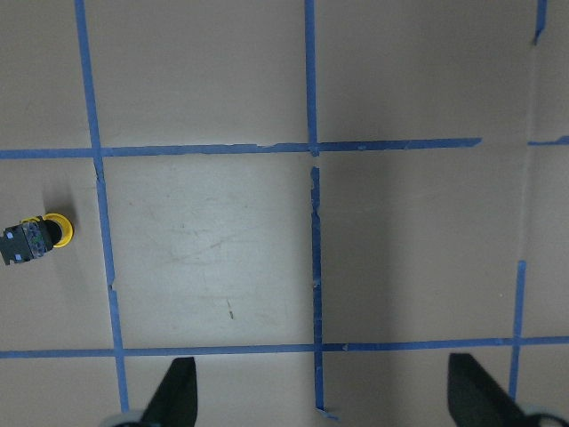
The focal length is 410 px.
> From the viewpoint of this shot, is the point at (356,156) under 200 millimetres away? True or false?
False.
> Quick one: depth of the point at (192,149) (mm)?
Around 457 millimetres.
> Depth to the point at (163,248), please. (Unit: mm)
Around 478 millimetres.
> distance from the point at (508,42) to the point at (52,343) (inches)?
Around 24.6 inches.
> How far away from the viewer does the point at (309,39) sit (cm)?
Around 43.7 centimetres.
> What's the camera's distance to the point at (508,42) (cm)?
Around 43.8 centimetres.
